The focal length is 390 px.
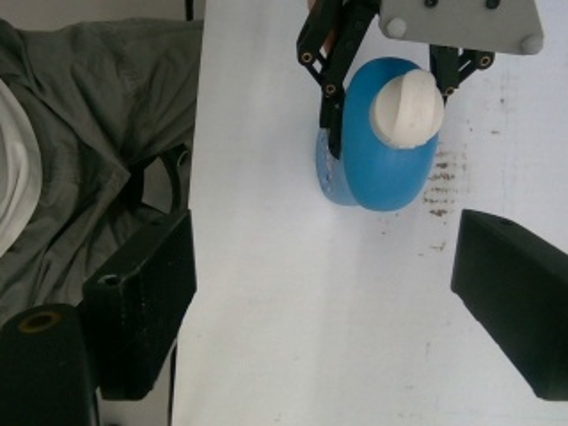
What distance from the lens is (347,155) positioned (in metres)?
0.211

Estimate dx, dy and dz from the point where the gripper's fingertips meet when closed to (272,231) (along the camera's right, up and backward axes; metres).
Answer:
(-0.021, -0.011, -0.254)

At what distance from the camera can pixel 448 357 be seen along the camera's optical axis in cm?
36.1

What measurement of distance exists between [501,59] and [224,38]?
0.881 feet

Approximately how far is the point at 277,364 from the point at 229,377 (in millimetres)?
47

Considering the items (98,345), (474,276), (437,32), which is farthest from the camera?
(437,32)

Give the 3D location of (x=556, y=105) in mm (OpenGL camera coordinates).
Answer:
(263, 104, -367)

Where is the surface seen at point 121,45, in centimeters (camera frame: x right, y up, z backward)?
(-19.6, 20.3, -46.5)

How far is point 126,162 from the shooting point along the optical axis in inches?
21.66

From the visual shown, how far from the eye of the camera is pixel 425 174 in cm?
21.2

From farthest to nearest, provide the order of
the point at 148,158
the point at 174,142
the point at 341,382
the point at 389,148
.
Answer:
the point at 148,158, the point at 174,142, the point at 341,382, the point at 389,148

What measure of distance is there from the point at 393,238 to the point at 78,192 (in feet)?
1.242

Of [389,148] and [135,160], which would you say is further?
[135,160]

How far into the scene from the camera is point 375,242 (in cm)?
36.5

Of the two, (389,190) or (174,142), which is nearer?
(389,190)

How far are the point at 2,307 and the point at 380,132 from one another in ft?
1.613

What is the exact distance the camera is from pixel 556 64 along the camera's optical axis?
1.207 ft

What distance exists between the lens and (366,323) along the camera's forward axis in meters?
0.362

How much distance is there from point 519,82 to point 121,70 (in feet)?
1.414

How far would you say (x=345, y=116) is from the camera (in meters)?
0.210

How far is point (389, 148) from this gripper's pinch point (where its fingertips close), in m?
0.102

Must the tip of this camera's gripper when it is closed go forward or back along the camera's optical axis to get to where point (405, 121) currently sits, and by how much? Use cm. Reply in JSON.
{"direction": "forward", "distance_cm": 6.4}

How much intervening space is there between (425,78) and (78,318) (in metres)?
0.167

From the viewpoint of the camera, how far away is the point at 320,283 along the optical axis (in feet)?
1.195

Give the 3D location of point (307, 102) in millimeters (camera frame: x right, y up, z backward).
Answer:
(23, 106, -369)

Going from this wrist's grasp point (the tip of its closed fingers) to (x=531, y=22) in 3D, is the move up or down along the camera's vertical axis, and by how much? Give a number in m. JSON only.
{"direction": "up", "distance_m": 0.075}

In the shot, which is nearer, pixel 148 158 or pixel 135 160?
pixel 135 160
